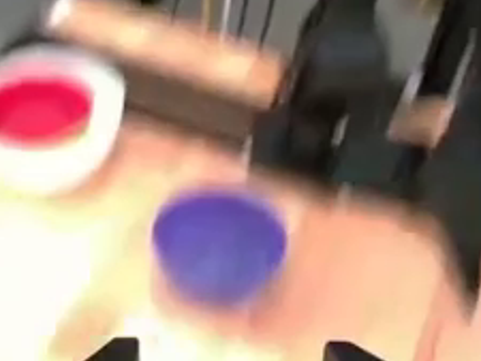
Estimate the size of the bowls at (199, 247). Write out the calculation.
Actual span ≈ 11.3 cm
Opposite edges: (152, 247), (285, 247)
Span in the image = 285 - 152 = 133 px
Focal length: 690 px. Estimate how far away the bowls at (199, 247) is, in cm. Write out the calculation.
Depth = focal length × actual span / span in the image = 690 × 11.3 / 133 = 58.6 cm
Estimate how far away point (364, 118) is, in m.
0.683
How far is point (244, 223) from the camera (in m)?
0.613
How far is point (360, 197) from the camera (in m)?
0.687
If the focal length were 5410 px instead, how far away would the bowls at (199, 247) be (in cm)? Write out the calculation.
Depth = focal length × actual span / span in the image = 5410 × 11.3 / 133 = 459.6 cm
